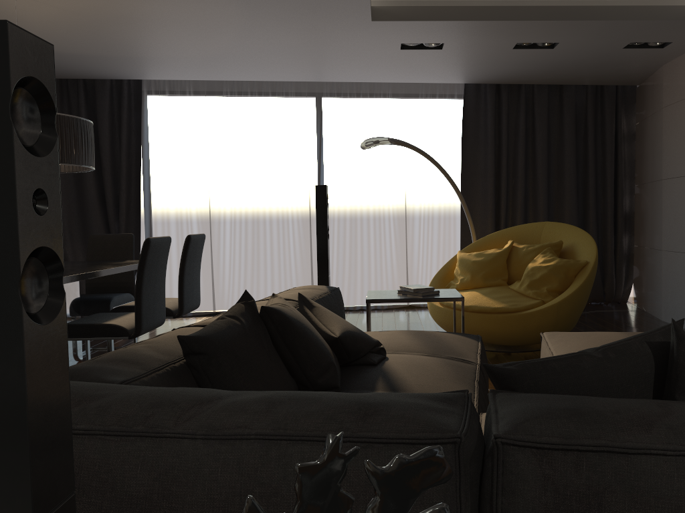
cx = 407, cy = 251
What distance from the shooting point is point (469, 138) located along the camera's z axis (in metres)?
6.54

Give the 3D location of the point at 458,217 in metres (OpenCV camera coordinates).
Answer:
(0.60, -0.39, 6.91)

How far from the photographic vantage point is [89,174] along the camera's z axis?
20.2ft

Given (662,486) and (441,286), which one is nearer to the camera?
(662,486)

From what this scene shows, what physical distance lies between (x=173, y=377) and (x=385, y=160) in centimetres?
533

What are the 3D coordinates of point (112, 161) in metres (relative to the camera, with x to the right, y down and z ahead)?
(-3.11, -0.94, 6.22)

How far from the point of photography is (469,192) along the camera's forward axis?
21.5 ft

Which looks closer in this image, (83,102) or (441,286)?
(441,286)

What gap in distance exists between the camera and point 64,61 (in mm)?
5247

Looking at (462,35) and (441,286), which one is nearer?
(462,35)

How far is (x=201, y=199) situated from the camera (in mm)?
6502

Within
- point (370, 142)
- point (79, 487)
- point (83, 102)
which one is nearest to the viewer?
point (79, 487)

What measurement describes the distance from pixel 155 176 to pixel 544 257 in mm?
4286

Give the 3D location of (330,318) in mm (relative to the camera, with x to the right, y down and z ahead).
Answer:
(-321, 284, 2469)

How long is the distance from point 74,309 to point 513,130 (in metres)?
4.68

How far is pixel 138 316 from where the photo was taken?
3.30 meters

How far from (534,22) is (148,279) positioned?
10.6 ft

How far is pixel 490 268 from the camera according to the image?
4.99 metres

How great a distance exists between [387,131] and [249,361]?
17.3ft

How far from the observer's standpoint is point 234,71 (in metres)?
5.66

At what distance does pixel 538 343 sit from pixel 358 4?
2.76m

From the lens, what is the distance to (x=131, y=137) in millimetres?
6248

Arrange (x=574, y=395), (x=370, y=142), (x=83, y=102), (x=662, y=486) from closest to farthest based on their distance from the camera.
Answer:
1. (x=662, y=486)
2. (x=574, y=395)
3. (x=370, y=142)
4. (x=83, y=102)
